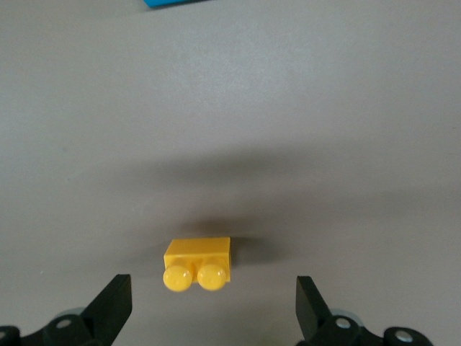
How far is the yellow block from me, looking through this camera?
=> The depth is 26.1 cm.
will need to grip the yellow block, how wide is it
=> Roughly 6.2 cm.
